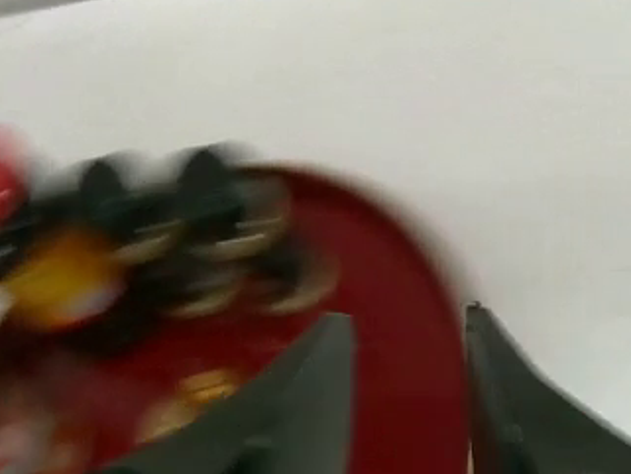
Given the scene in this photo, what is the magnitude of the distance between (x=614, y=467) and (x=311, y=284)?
350mm

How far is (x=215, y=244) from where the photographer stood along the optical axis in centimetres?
36.0

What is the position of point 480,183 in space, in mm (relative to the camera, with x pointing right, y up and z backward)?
(91, 29, -418)

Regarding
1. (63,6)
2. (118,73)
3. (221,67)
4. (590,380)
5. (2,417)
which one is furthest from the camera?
(63,6)

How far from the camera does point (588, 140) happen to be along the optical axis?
406 millimetres

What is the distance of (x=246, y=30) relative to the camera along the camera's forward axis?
21.52 inches

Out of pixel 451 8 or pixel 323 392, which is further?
pixel 451 8

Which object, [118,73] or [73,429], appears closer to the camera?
[73,429]

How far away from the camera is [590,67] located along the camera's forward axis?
0.428 metres

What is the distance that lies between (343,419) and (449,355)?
0.247 m

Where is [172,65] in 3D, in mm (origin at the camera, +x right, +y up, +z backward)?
(-97, 119, -555)

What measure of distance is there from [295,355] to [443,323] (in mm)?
268

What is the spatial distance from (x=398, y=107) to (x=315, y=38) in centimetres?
9.1

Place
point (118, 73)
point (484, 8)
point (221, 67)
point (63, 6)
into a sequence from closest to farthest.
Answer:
point (484, 8)
point (221, 67)
point (118, 73)
point (63, 6)

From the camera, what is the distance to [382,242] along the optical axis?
415mm

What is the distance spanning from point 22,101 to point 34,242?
0.831 feet

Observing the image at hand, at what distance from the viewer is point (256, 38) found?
538 millimetres

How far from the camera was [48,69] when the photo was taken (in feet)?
1.975

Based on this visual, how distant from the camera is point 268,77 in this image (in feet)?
1.693

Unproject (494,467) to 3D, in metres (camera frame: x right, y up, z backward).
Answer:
(0.018, -0.024, -0.078)

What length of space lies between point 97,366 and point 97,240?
93mm

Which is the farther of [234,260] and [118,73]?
[118,73]

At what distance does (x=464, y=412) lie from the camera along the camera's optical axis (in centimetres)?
35.5
